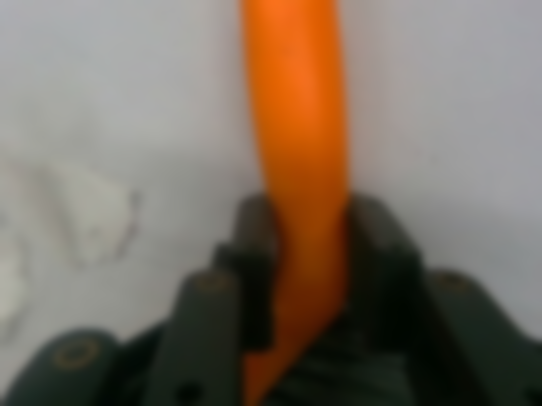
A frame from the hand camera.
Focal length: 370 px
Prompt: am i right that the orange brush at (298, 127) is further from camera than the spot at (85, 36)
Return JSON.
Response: {"answer": false}

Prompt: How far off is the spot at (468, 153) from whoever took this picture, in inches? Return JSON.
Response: {"answer_in": 4.2}

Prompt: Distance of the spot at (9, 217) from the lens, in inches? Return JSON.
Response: {"answer_in": 5.0}

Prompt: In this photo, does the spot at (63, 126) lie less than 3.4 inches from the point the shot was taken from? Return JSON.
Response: {"answer": false}

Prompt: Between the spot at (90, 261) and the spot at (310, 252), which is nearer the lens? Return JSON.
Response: {"answer": "spot at (310, 252)"}

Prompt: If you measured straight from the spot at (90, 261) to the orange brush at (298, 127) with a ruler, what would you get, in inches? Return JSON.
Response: {"answer_in": 3.5}

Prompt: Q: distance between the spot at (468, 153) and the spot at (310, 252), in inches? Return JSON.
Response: {"answer_in": 2.3}

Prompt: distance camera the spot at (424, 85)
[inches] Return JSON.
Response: {"answer_in": 4.3}

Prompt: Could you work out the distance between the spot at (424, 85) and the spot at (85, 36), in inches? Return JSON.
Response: {"answer_in": 4.3}

